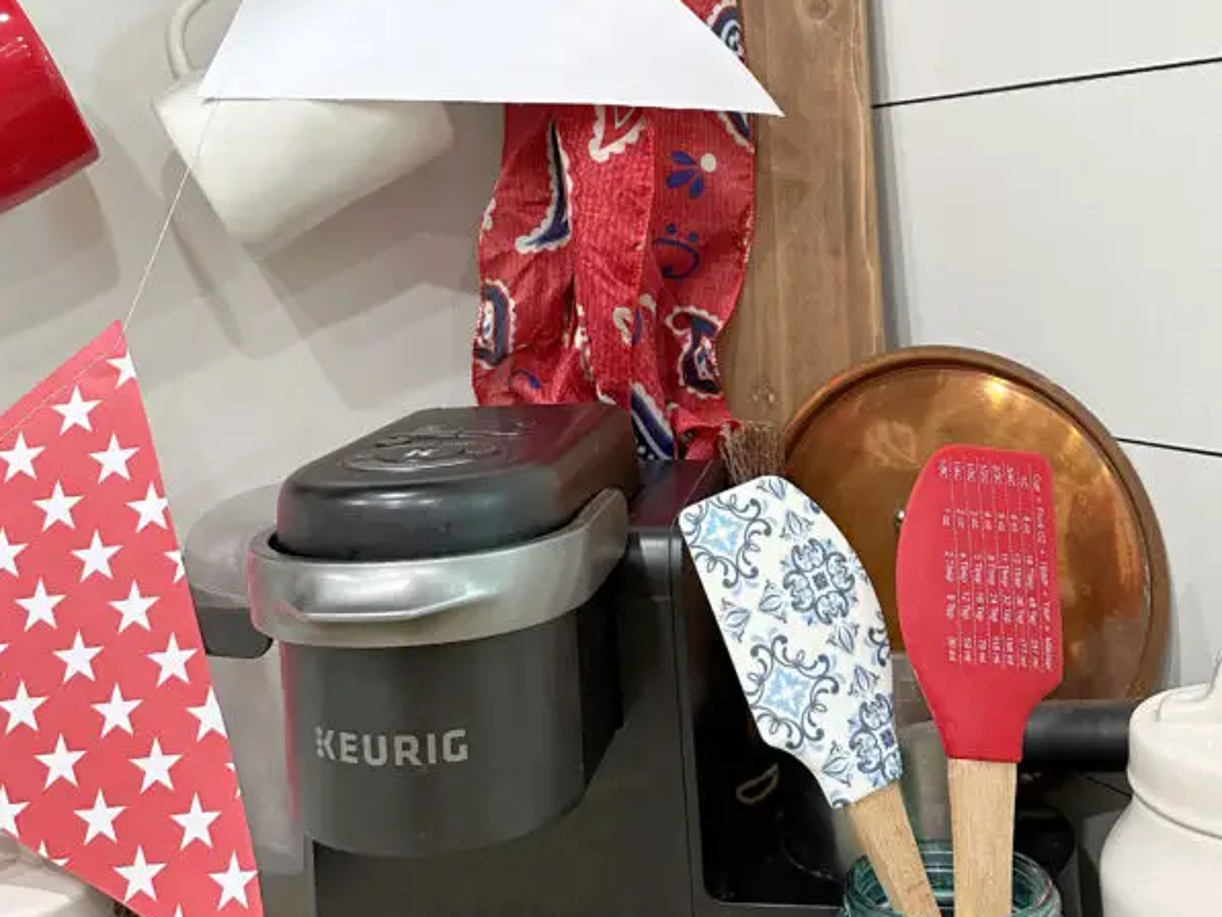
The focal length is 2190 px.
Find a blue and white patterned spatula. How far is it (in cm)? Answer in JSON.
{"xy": [810, 661], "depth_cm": 74.2}
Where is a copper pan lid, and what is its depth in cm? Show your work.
Pixel: (999, 415)
Endpoints: (835, 380), (1167, 616)
Apparent size = √((1167 − 835)² + (616 − 380)²) = 407 px
True size ≈ 16.1 cm
Distance = focal length × true size ÷ apparent size = 2190 × 16.1 ÷ 407 = 86.6 cm
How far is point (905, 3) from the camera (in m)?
0.956
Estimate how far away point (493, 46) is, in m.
0.906
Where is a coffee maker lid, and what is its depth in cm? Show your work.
Pixel: (456, 483)
Endpoints: (279, 520), (632, 444)
Apparent size = √((632 − 279)² + (520 − 444)²) = 361 px
True size ≈ 12.2 cm
Distance = focal length × true size ÷ apparent size = 2190 × 12.2 ÷ 361 = 74.0 cm
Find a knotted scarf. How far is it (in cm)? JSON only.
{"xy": [626, 181], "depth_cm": 95.0}
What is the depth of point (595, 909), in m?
0.791
